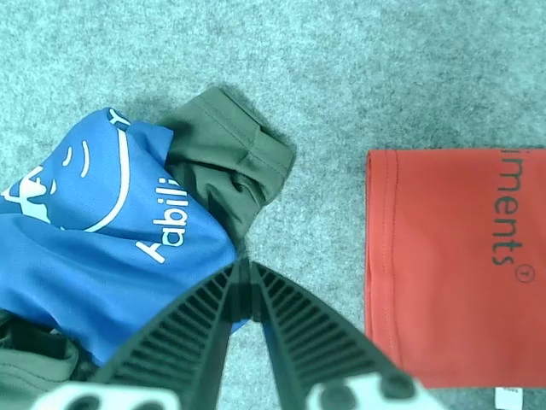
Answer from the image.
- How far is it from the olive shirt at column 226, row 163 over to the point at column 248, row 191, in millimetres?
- About 22 millimetres apart.
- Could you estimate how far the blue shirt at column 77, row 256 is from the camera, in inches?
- Roughly 8.1 inches.
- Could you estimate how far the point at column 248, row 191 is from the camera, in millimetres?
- The depth is 242 millimetres.
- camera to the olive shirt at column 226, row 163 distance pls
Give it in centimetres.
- Depth: 24.1 centimetres.
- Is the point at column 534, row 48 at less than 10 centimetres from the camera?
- No.
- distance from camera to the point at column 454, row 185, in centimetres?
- That's 24.4 centimetres.
